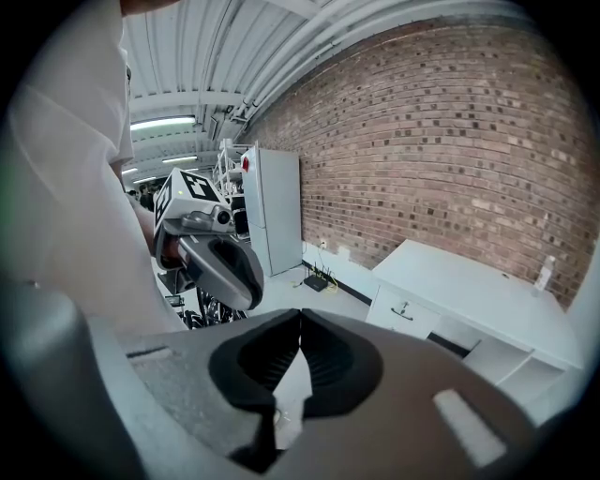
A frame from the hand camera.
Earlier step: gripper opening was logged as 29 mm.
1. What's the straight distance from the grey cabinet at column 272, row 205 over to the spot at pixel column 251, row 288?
The grey cabinet at column 272, row 205 and the spot at pixel column 251, row 288 are 1.517 m apart.
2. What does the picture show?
A gripper's wide-angle view of a room with a brick wall, white furniture and a person in white holding another gripper device.
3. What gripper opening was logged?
29 mm
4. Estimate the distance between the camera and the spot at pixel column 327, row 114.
The spot at pixel column 327, row 114 is at a depth of 1.170 m.
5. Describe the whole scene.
A fisheye camera looks over a gripper with black fingers into a room with a brick wall and a white ceiling with strip lights. A person in white clothing stands on the left, near a second gripper device with black and white markers. A tall pale cabinet or fridge stands at the back, and a low white unit with a bottle on top is on the right.
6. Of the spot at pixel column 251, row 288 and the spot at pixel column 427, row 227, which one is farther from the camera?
Measured from the camera, the farther of the spot at pixel column 427, row 227 and the spot at pixel column 251, row 288 is the spot at pixel column 427, row 227.
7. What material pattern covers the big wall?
Brick
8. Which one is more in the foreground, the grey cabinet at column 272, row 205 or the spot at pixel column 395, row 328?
In the comparison between the grey cabinet at column 272, row 205 and the spot at pixel column 395, row 328, the closer to the camera is the spot at pixel column 395, row 328.
